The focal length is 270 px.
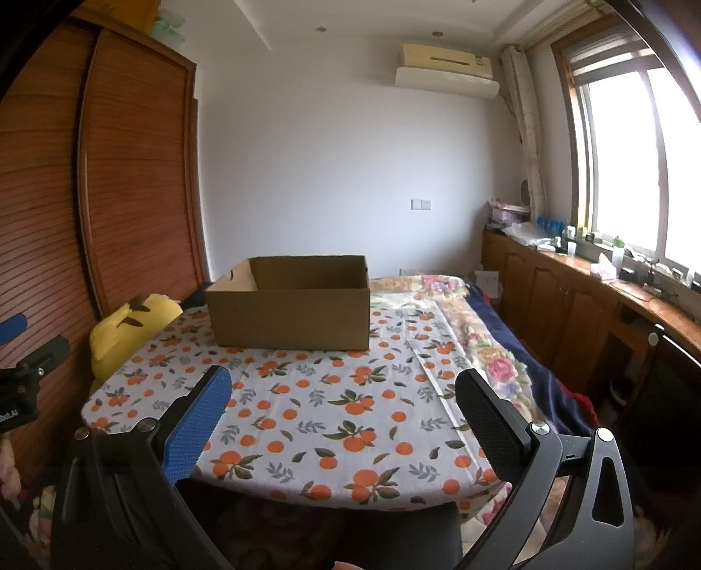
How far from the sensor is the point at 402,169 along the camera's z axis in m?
2.03

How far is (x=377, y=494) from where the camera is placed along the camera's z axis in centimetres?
22.4

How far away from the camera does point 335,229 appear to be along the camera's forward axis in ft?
7.36

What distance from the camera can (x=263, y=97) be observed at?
182.4 cm

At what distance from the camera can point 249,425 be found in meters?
0.32

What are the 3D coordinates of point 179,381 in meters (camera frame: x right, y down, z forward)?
(-0.286, 0.159, 0.389)

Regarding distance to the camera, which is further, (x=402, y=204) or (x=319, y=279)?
(x=402, y=204)

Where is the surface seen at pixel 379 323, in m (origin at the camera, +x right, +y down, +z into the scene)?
(0.080, 0.074, 0.590)

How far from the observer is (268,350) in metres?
0.50

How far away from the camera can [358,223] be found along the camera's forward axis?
7.269ft

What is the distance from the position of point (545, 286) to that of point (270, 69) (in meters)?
2.70

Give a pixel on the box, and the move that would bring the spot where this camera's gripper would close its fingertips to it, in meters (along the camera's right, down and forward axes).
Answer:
(292,303), offset (-0.090, -0.015, 0.328)

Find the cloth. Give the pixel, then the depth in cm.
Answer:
(329,417), 34.1 cm

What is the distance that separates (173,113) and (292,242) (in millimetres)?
1504

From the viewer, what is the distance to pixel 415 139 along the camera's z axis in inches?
75.94

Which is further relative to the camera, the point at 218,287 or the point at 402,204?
the point at 402,204

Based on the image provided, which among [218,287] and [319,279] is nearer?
[218,287]

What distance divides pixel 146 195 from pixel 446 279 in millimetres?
1604

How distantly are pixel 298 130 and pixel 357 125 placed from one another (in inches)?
19.18
